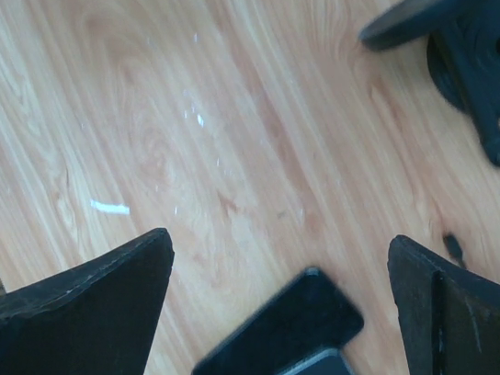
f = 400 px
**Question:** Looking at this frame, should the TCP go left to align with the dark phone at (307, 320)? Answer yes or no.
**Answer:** No.

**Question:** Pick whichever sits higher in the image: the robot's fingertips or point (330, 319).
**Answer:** The robot's fingertips.

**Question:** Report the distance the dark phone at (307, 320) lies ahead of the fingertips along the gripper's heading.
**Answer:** Approximately 1.9 inches.

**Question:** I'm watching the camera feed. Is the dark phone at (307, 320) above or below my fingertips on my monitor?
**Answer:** Below.

